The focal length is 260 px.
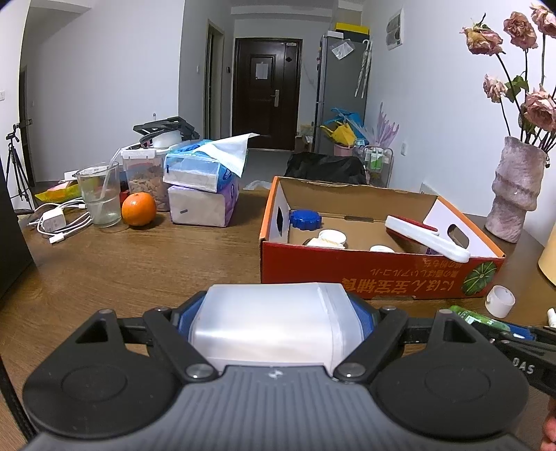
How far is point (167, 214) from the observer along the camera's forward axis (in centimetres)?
45.2

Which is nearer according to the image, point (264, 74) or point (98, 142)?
point (98, 142)

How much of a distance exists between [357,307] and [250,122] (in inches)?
184.09

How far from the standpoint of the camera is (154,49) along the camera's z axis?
1928 millimetres

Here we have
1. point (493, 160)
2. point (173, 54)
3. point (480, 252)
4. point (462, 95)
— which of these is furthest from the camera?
point (173, 54)

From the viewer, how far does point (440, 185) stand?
3.838ft

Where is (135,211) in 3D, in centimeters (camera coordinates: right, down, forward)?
(-23.4, -3.4, 38.2)

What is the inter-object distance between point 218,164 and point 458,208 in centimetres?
112.9

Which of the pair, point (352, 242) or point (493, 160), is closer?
point (352, 242)

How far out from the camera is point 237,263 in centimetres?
33.6

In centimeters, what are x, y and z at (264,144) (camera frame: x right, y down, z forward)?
(-22.5, -156.6, 451.4)

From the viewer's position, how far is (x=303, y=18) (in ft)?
10.771

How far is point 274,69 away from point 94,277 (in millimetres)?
4567

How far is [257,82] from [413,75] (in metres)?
3.249

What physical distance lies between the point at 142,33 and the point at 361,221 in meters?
2.893

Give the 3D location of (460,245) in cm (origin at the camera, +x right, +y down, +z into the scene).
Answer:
(29.9, 2.2, 34.8)

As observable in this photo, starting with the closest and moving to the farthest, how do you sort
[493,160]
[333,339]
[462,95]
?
[333,339] → [493,160] → [462,95]

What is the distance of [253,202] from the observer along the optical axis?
51.8 centimetres

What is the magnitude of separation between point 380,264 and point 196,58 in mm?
3156

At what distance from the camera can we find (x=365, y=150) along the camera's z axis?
1.798m

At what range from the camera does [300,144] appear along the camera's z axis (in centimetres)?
416.3

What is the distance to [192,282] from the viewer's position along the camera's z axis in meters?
0.296

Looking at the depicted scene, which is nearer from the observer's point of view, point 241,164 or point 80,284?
point 80,284
